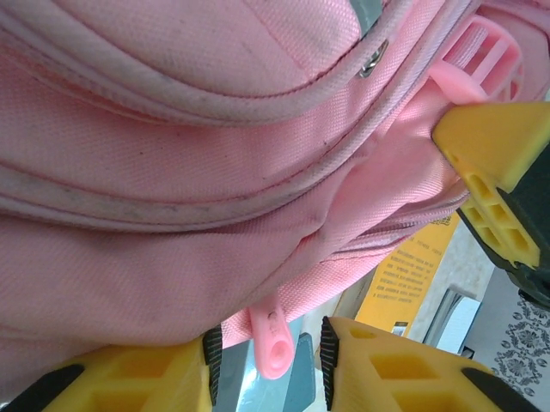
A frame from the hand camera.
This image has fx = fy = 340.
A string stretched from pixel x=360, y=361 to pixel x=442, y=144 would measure 10.3cm.
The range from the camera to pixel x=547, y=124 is 11.0cm.
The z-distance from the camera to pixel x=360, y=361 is 6.6cm.
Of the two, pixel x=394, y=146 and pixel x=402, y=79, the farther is pixel x=394, y=146.
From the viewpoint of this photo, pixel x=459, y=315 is 49.4cm away.
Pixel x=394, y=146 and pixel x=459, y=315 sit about 46.5cm from each other.
